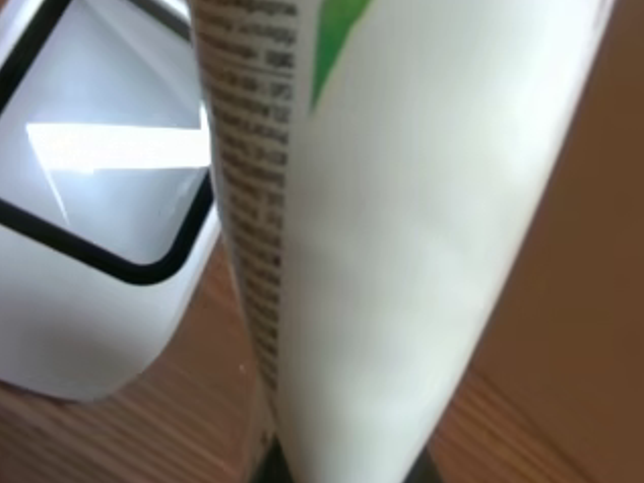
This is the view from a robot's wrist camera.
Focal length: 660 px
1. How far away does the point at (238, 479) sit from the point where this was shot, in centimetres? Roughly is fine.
27 centimetres
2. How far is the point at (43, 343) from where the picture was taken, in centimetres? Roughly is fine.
22 centimetres
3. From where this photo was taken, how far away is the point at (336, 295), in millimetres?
66 millimetres
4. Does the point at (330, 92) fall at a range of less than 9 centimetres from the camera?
yes
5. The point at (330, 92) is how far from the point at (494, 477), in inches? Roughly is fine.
14 inches
